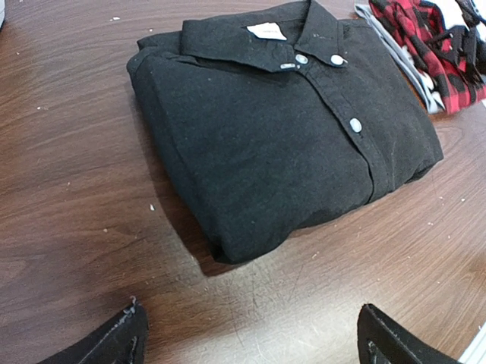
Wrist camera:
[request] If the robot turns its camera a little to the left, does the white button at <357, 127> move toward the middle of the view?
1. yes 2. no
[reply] 2
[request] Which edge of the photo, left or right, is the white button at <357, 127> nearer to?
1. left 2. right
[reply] 2
